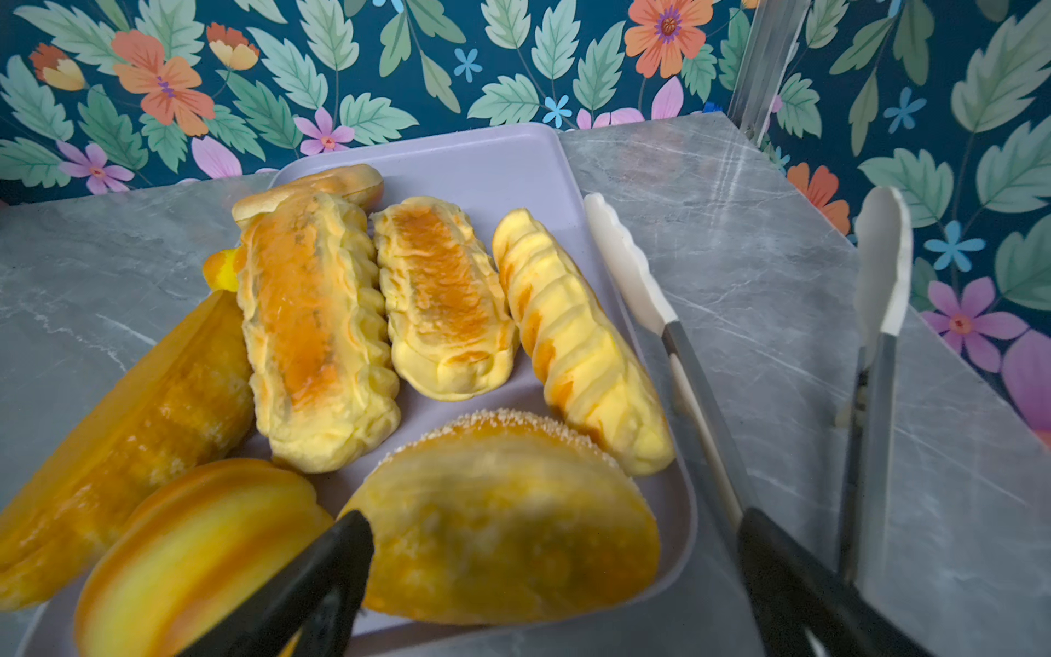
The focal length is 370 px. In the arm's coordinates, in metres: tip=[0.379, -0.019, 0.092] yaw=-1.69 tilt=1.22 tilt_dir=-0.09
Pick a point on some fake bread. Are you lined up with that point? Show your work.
Fake bread: pixel (454, 334)
Where the gripper would land, going straight down: (551, 545)
Offset right in the picture ≈ -0.047 m
Offset up in the picture ≈ 0.090 m
Picture right, in the arm's axes = (cos(yaw), sin(yaw)) = (cos(-1.69), sin(-1.69)) = (-0.119, -0.993)
Picture up, in the arm's axes = (-sin(yaw), cos(yaw)) = (0.993, -0.119)
Move = offset right × picture right + offset up × picture up = -0.047 × (-0.119, -0.993) + 0.090 × (0.993, -0.119) = (0.095, 0.036) m
Goal = tip + move = (0.379, -0.019) + (0.095, 0.036) = (0.474, 0.017) m
Length of the move = √(0.095² + 0.036²) = 0.102 m
Lined up (within 0.02 m)? 0.102 ≥ 0.02, so no
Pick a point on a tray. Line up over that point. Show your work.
Tray: pixel (494, 169)
Where the gripper would land, going straight down: (551, 545)
Offset right in the picture ≈ -0.053 m
Offset up in the picture ≈ 0.307 m
Picture right, in the arm's axes = (cos(yaw), sin(yaw)) = (cos(-1.69), sin(-1.69)) = (-0.119, -0.993)
Picture up, in the arm's axes = (-sin(yaw), cos(yaw)) = (0.993, -0.119)
Move = offset right × picture right + offset up × picture up = -0.053 × (-0.119, -0.993) + 0.307 × (0.993, -0.119) = (0.311, 0.016) m
Goal = tip + move = (0.379, -0.019) + (0.311, 0.016) = (0.690, -0.003) m
Length of the move = √(0.311² + 0.016²) = 0.311 m
Lined up before the move (within 0.02 m)? 0.311 ≥ 0.02, so no
